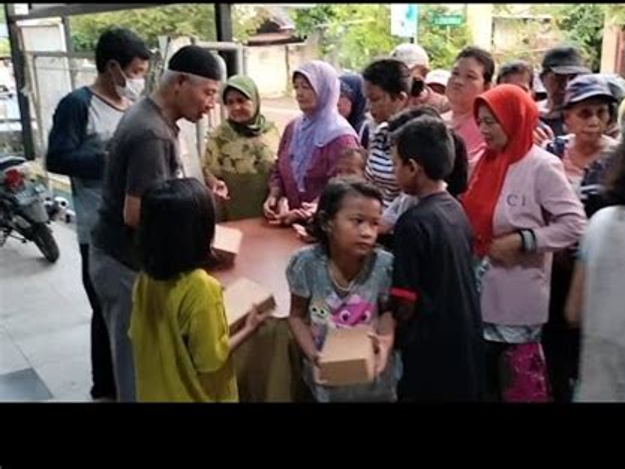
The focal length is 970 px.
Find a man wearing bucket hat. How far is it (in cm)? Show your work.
Position in the image: (591, 194)
Opposite edges: (555, 397), (594, 74)
Size in pixels = √((594 - 555)² + (397 - 74)²) = 325 px
Real size ≈ 134.0 cm
Distance from the camera = focal length × real size / size in pixels = 970 × 134.0 / 325 = 399.9 cm
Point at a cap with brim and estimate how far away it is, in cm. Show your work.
Position in the image: (588, 90)
Opposite edges: (565, 92), (609, 87)
Size in pixels = √((609 - 565)² + (92 - 87)²) = 44 px
Real size ≈ 18.0 cm
Distance from the camera = focal length × real size / size in pixels = 970 × 18.0 / 44 = 396.8 cm
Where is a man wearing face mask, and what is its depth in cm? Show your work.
Position in the image: (89, 161)
Opposite edges: (92, 394), (104, 32)
Size in pixels = √((104 - 92)² + (394 - 32)²) = 362 px
Real size ≈ 157.9 cm
Distance from the camera = focal length × real size / size in pixels = 970 × 157.9 / 362 = 423.1 cm
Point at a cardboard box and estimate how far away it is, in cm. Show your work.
Position in the image: (348, 357)
Opposite edges: (340, 385), (355, 327)
Size in pixels = √((355 - 340)² + (385 - 327)²) = 60 px
Real size ≈ 20.3 cm
Distance from the camera = focal length × real size / size in pixels = 970 × 20.3 / 60 = 328.2 cm
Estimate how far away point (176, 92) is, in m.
3.634
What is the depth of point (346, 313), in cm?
345.0
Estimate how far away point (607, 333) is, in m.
2.974
